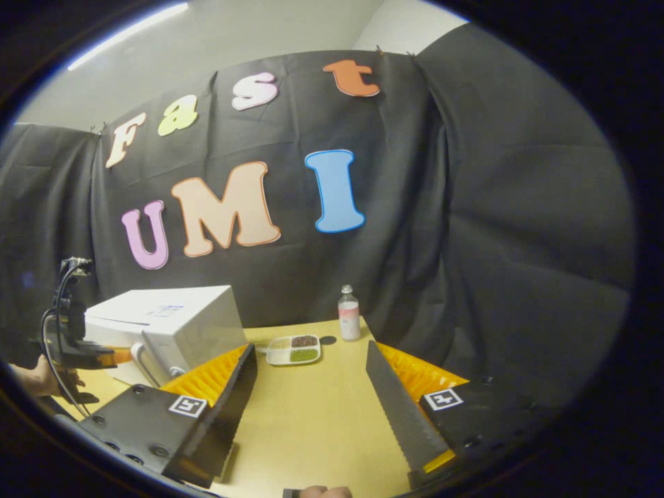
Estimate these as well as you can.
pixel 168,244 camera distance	70.7 cm
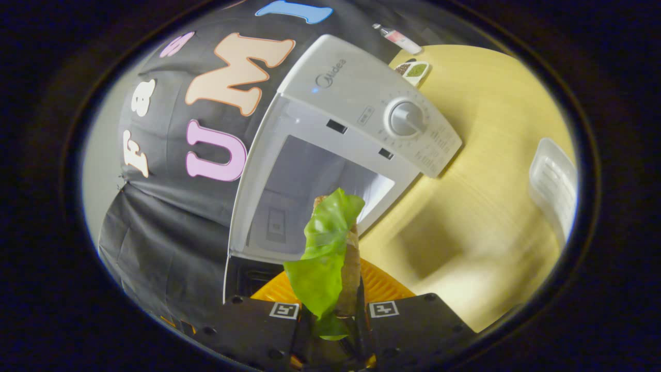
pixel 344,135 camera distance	18.1 cm
